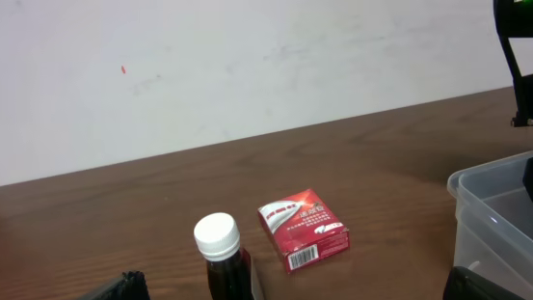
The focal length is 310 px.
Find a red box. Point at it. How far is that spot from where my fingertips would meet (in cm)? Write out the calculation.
Where the fingertips would meet: pixel (285, 285), depth ≈ 9.5 cm
Red box: pixel (306, 231), depth ≈ 31.6 cm
Forward = object depth - fingertip depth = 31.6 - 9.5 = 22.1 cm
Right of the fingertips ≈ 1.9 cm
Down from the fingertips ≈ 2.3 cm
Straight-line distance = √(forward² + right² + down²) = √(22.1² + 1.9² + 2.3²) = 22.3 cm
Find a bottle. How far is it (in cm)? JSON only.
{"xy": [235, 288], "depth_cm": 23.1}
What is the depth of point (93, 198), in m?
0.508
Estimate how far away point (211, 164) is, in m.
0.544
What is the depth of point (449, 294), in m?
0.092
